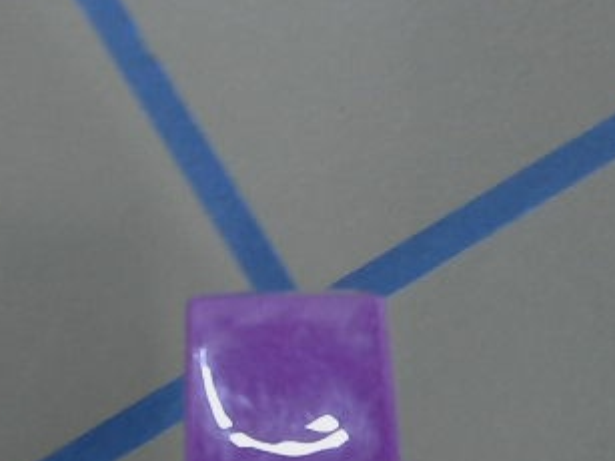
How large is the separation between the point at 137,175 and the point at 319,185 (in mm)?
43

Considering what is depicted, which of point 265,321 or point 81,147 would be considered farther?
point 81,147

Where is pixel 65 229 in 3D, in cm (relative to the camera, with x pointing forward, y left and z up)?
(21.6, 5.7, 0.0)

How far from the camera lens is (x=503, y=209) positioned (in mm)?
223

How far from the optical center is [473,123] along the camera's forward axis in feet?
0.734

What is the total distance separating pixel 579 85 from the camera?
22.7 centimetres

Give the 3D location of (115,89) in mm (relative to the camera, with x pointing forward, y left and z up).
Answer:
(220, 46, 34)

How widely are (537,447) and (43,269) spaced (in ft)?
0.400

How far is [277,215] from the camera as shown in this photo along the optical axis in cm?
22.0

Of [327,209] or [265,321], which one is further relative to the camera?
[327,209]

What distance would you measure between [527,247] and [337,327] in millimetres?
91

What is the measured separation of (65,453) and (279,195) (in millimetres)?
79

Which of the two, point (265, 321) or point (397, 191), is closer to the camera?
point (265, 321)

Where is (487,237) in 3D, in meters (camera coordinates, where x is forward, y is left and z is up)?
(0.222, -0.042, -0.002)

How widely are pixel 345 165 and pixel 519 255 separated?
4.5 centimetres

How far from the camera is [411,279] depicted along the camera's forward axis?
0.726 ft

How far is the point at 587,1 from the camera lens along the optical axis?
0.229m

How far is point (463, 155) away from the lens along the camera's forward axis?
8.77 inches

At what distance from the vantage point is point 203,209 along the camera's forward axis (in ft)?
0.716

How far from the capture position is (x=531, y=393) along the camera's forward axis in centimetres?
22.0
